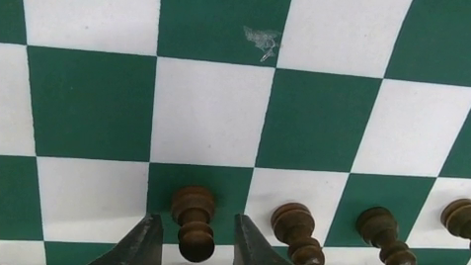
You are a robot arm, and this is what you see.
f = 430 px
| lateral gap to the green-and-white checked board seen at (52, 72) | left 0.042 metres |
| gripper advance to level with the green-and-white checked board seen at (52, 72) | 0.022 metres |
